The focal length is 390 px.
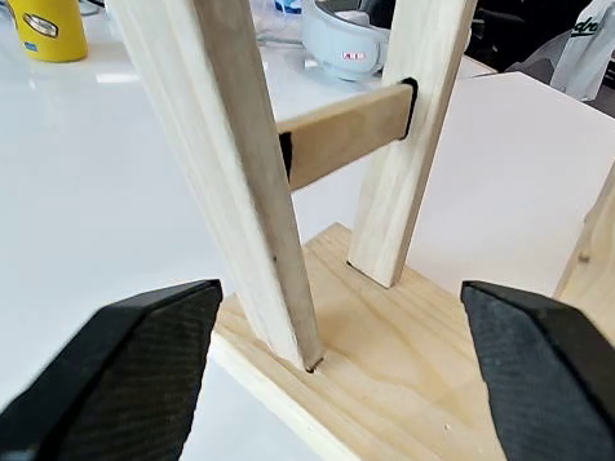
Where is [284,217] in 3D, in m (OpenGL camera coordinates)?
(-0.007, 0.004, -0.133)

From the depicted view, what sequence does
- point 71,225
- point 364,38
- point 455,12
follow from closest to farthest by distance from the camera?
1. point 455,12
2. point 71,225
3. point 364,38

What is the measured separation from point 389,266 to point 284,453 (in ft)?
0.41

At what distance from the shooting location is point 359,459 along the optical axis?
17.4 cm

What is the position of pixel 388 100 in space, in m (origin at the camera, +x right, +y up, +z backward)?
(0.039, 0.062, -0.191)

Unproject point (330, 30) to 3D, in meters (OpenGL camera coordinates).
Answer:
(0.033, 0.273, -0.565)

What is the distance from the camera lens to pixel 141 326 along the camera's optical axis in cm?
6.8

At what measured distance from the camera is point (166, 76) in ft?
0.33

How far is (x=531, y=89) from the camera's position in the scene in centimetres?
68.5

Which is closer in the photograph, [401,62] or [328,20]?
[401,62]

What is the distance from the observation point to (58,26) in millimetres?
495

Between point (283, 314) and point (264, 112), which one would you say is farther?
point (283, 314)

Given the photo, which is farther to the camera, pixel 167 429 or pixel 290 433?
pixel 290 433

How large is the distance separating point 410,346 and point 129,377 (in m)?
0.19

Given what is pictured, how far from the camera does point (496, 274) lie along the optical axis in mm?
317

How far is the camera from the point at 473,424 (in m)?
0.19

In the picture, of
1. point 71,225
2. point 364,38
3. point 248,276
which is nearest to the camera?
point 248,276

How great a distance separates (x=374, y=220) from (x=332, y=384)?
0.341ft

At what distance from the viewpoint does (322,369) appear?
8.12 inches

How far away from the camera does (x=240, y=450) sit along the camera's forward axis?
0.19 m

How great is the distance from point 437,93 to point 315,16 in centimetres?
43.9

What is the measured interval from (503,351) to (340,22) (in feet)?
1.86

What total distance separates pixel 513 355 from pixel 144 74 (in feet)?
0.35
